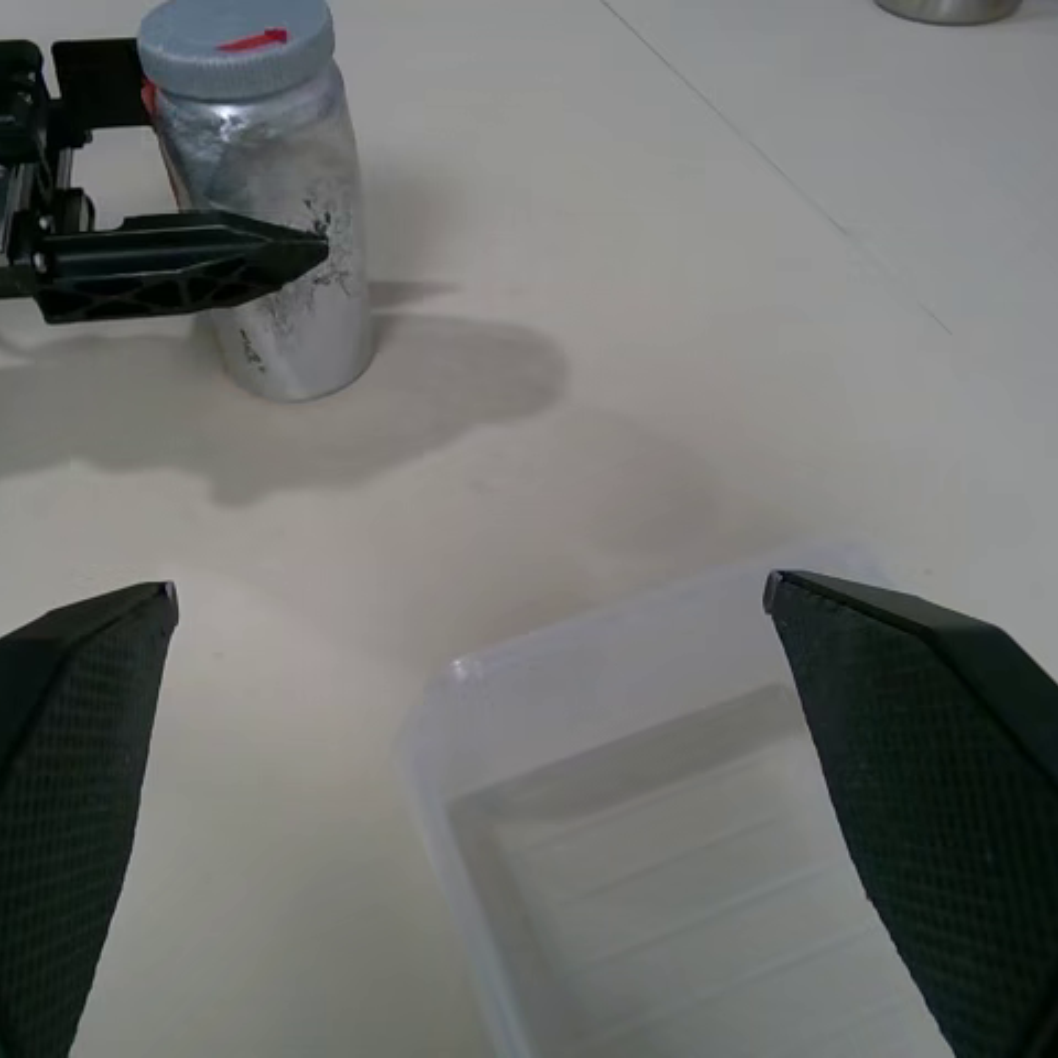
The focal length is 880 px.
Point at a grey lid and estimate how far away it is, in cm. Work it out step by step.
Position in the image: (175, 67)
Edge pixels: (139, 50), (333, 50)
Apparent size = 333 - 139 = 194 px
Actual size ≈ 5.2 cm
Depth = focal length × actual size / apparent size = 880 × 5.2 / 194 = 23.6 cm
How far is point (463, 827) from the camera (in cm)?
20.6
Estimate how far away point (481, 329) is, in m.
0.33
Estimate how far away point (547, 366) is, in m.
0.32
